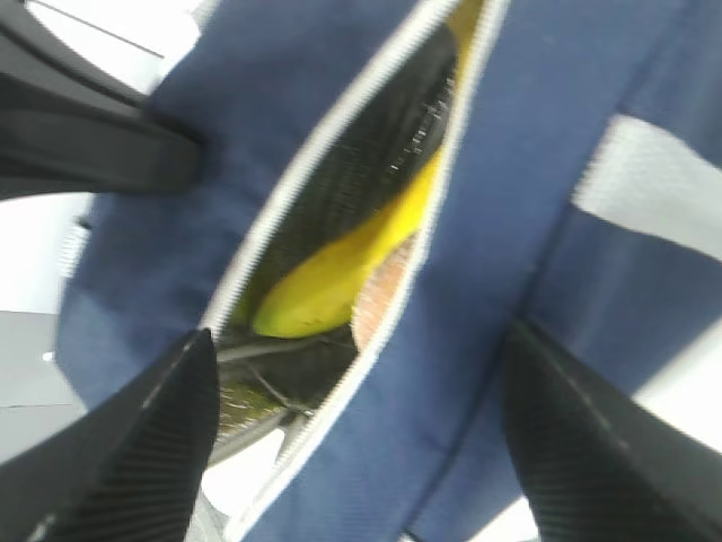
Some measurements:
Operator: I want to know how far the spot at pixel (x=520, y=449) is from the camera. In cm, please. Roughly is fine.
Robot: 11 centimeters
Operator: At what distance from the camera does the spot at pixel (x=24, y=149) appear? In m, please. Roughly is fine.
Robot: 0.16 meters
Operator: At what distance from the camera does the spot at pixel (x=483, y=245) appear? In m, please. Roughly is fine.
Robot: 0.12 meters
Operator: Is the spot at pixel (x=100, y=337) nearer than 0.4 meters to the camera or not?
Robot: yes
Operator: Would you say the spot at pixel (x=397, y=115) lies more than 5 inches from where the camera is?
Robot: yes
